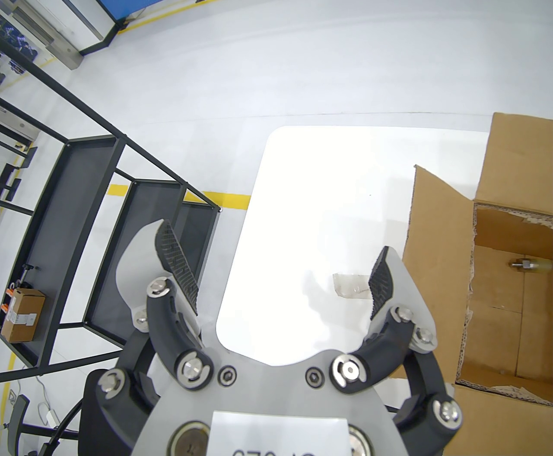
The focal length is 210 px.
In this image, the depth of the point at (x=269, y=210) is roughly 20 inches.
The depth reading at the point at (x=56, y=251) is 26 inches.
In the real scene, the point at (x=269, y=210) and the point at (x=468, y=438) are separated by 19 inches, point to point.
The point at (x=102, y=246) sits 60 inches from the camera.
